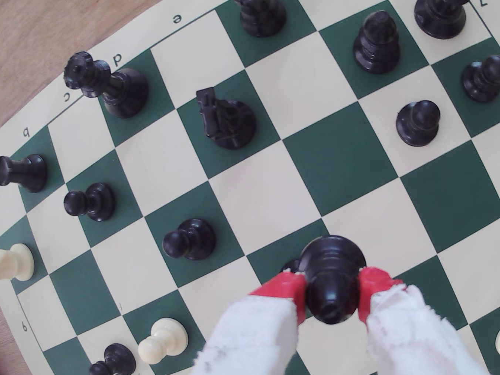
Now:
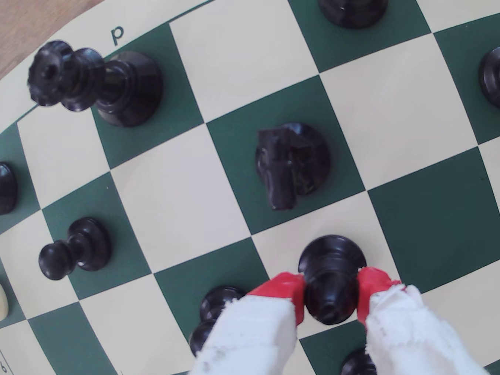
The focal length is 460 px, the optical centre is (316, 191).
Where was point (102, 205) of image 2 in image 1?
[109, 174]
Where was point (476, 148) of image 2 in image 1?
[357, 102]
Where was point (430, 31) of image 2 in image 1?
[316, 30]
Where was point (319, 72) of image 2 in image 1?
[244, 67]
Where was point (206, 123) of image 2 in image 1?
[176, 109]
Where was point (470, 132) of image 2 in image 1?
[350, 92]
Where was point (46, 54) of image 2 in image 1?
[75, 59]
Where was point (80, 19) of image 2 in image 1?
[91, 51]
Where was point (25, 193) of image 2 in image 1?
[53, 176]
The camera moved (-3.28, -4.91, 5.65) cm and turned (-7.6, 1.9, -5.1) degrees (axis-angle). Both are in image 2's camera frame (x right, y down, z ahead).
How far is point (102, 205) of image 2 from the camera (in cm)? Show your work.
Same point in image 1: (109, 174)
Lens distortion: too large to triangulate
Depth ≈ 13.9 cm
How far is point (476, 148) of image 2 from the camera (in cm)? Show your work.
Same point in image 1: (357, 102)
Lens distortion: too large to triangulate
Depth ≈ 13.1 cm
